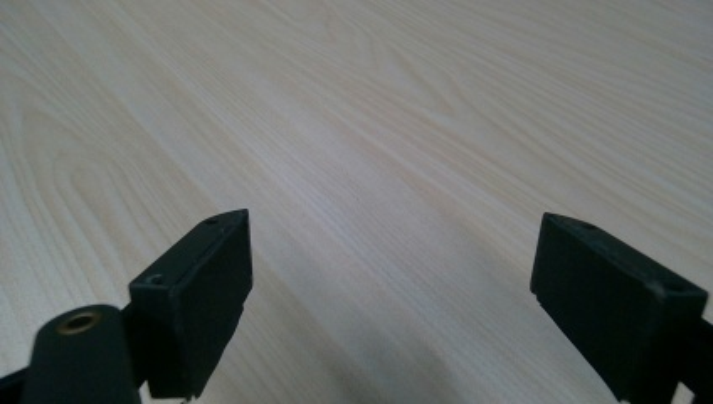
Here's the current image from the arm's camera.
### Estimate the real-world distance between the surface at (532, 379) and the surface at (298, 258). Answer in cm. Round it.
Roughly 10 cm

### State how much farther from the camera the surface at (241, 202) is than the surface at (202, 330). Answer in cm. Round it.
Roughly 9 cm

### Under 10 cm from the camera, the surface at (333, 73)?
No

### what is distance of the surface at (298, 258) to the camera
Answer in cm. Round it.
Roughly 15 cm

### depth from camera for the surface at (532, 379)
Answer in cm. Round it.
Roughly 13 cm

